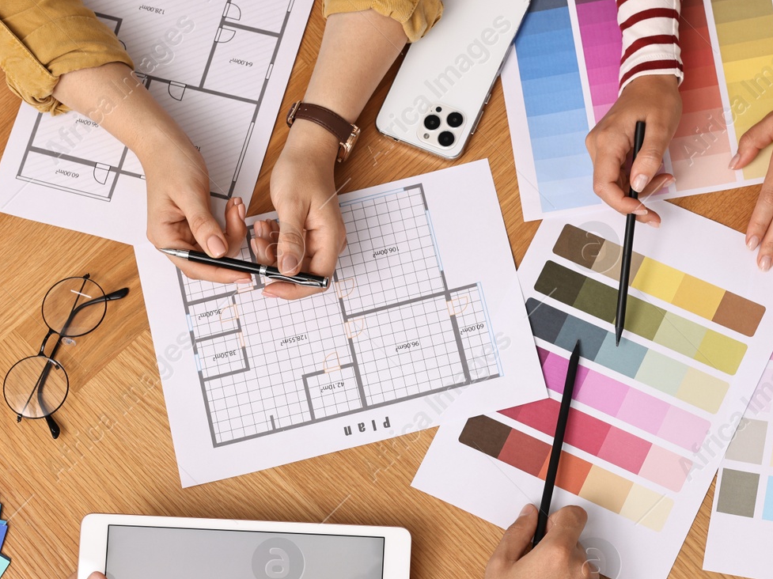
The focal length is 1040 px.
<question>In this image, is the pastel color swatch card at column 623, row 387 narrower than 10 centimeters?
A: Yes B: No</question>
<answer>B</answer>
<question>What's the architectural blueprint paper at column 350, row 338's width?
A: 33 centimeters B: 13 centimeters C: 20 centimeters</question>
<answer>C</answer>
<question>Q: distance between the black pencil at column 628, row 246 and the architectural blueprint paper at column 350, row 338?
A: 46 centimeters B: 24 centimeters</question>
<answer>B</answer>
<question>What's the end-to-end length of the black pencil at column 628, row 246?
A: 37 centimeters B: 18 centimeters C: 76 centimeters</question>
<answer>B</answer>
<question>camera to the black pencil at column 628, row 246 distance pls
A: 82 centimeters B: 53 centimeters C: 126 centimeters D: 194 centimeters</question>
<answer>A</answer>
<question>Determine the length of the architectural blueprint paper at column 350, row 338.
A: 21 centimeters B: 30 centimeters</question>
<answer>B</answer>
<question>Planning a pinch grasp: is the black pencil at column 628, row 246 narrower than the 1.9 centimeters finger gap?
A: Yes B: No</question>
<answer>A</answer>
